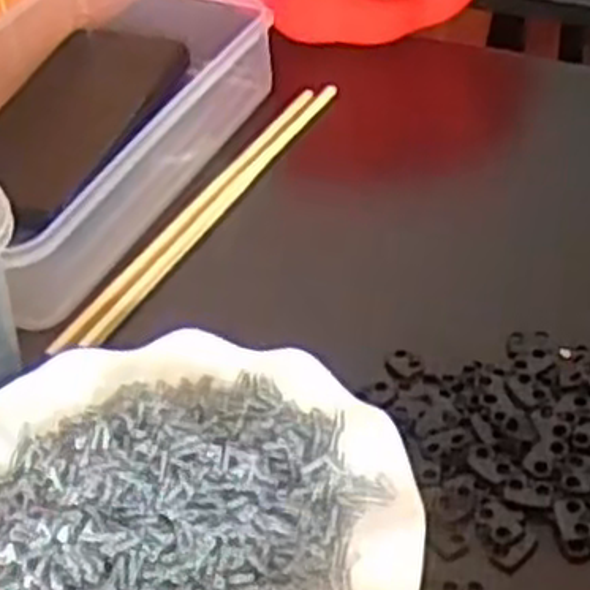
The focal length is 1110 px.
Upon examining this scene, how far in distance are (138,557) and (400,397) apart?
13.1 centimetres

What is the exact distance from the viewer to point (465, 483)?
415 mm

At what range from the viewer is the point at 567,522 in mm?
398

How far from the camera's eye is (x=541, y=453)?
419mm

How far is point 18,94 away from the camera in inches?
26.45

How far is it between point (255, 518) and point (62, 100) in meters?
0.37

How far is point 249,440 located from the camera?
41.3cm

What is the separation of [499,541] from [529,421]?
0.06m

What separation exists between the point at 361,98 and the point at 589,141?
0.13 m

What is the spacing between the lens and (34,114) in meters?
0.67

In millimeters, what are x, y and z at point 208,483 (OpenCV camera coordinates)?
(-30, 66, 390)

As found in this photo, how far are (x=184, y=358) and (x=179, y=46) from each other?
27.8 cm

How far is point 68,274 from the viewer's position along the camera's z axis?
0.54m

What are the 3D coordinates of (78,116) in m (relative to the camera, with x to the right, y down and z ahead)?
(-0.131, -0.108, 0.676)

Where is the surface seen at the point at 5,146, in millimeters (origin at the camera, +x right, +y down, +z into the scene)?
(-172, -89, 667)

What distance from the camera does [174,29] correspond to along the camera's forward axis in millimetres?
659

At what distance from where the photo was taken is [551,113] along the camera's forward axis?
0.62 meters
